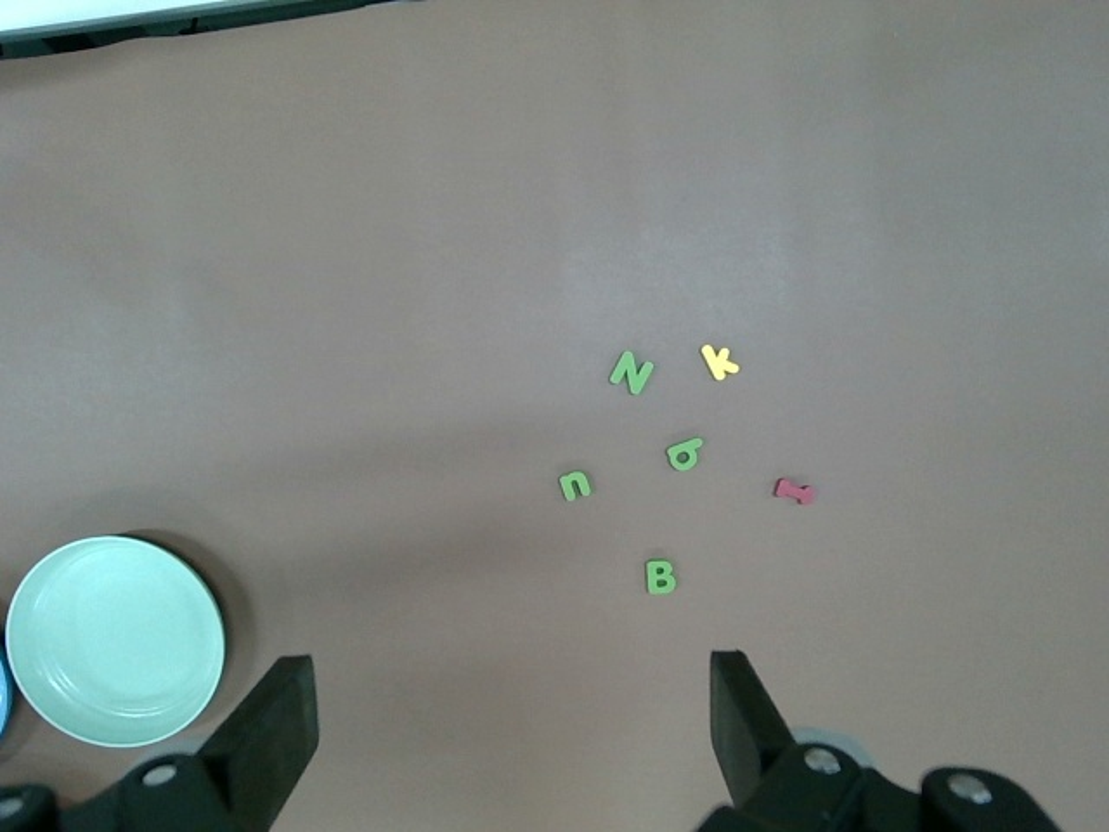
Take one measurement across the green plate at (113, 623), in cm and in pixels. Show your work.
Physical span ≈ 19.5 cm
Edges: (69, 733), (161, 550)
Span in pixels = √((161 − 69)² + (733 − 550)²) = 205 px
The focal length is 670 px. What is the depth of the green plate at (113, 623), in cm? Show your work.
Distance from the camera = focal length × physical span ÷ span in pixels = 670 × 19.5 ÷ 205 = 63.7 cm
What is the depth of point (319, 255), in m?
0.595
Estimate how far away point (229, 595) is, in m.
0.627
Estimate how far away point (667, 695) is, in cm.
62.9
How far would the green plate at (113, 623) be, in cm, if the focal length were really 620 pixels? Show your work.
Distance from the camera = focal length × physical span ÷ span in pixels = 620 × 19.5 ÷ 205 = 59.0 cm
